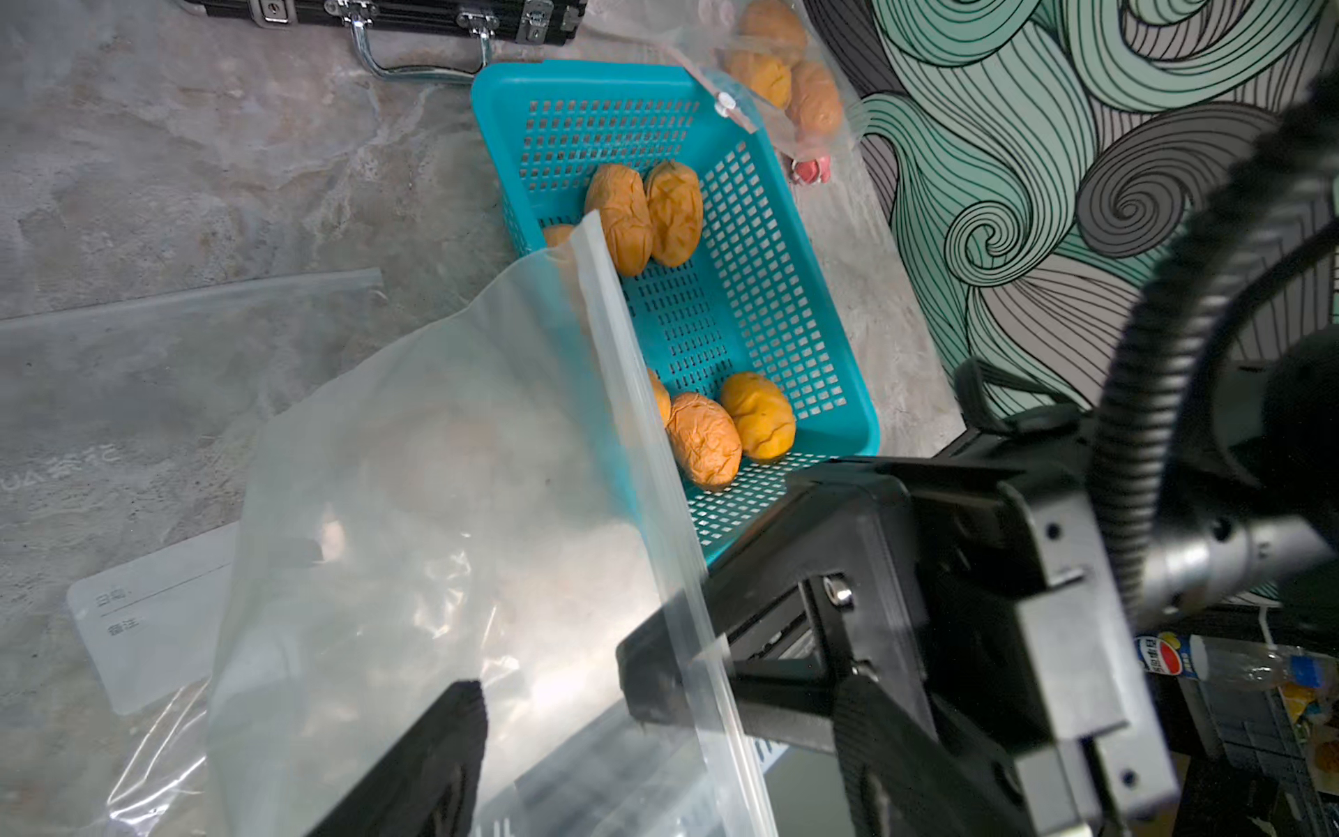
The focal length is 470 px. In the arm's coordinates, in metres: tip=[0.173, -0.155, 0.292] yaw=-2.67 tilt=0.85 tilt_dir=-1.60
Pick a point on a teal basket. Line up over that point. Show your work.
Teal basket: at (736, 312)
Spot straight below the gripper: (472, 594)
Error right in the image ≈ 0.235 m
Error up in the image ≈ 0.258 m
Image right, in the arm's axes = (cos(yaw), sin(yaw)) = (cos(-2.67), sin(-2.67)) = (-0.891, -0.454)
Image up, in the arm's axes = (-sin(yaw), cos(yaw)) = (0.454, -0.891)
Move = error right · image right + error up · image up = 0.235 · (-0.891, -0.454) + 0.258 · (0.454, -0.891) = (-0.092, -0.337) m
Target = tip + move = (0.173, -0.155) + (-0.092, -0.337) = (0.081, -0.492) m
Distance to move = √((-0.092)² + (-0.337)²) = 0.349 m
Already lined up (within 0.02 m)? 0.349 ≥ 0.02, so no
